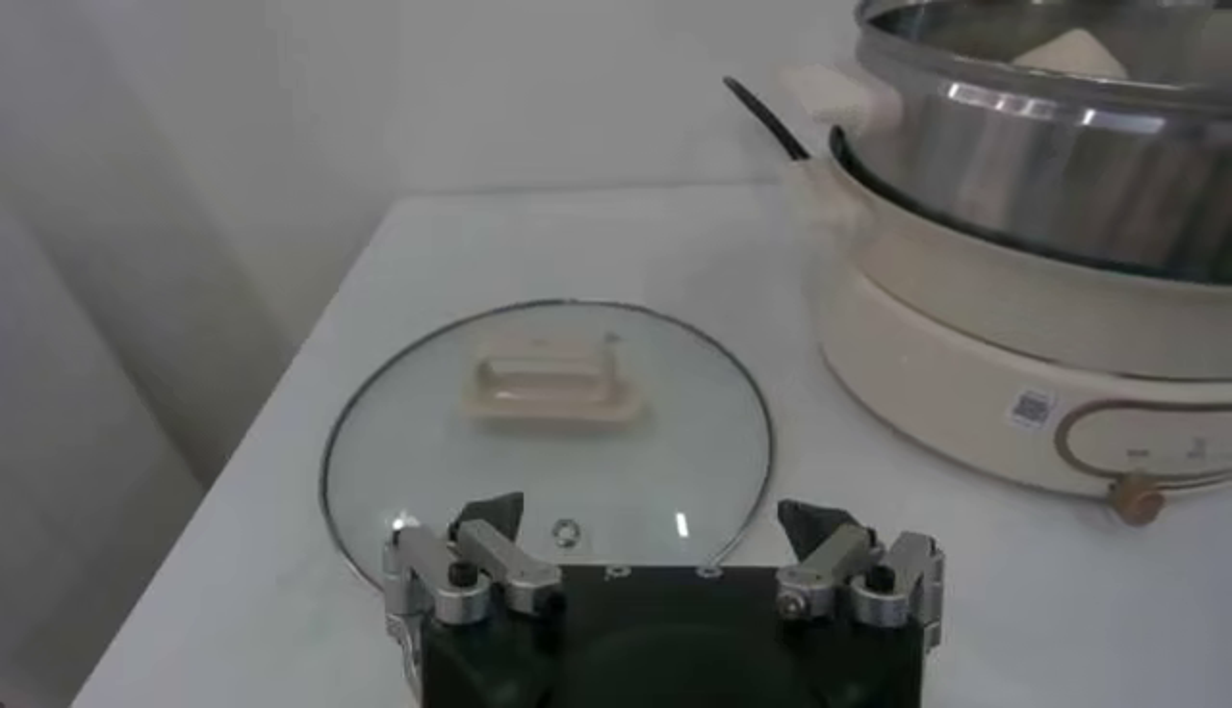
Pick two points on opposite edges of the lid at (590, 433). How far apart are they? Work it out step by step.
Real size ≈ 28.4 cm
Opposite edges: (327, 446), (770, 425)
Size in pixels = √((770 − 327)² + (446 − 425)²) = 443 px
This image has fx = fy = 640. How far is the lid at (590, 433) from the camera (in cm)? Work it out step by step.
Depth = focal length × real size ÷ size in pixels = 640 × 28.4 ÷ 443 = 41.0 cm
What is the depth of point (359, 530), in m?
0.354
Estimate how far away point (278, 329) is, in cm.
79.3
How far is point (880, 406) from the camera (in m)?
0.391
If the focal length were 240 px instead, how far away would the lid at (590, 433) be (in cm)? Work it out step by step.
Depth = focal length × real size ÷ size in pixels = 240 × 28.4 ÷ 443 = 15.4 cm
